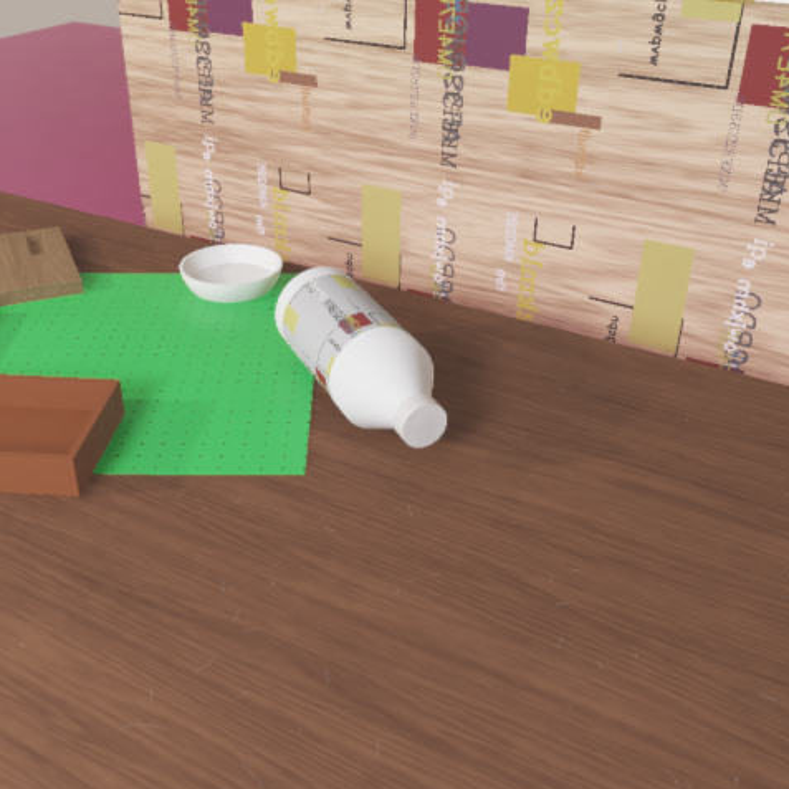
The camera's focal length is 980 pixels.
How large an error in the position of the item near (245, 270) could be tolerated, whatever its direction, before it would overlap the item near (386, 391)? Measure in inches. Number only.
4
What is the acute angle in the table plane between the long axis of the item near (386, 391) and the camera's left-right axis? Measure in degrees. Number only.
64
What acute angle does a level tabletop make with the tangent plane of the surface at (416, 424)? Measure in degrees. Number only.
89
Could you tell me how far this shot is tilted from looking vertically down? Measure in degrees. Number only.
59
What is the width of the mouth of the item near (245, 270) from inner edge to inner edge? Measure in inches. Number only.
3
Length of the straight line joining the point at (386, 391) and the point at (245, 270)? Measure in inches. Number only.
12
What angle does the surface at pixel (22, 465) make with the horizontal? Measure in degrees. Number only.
88
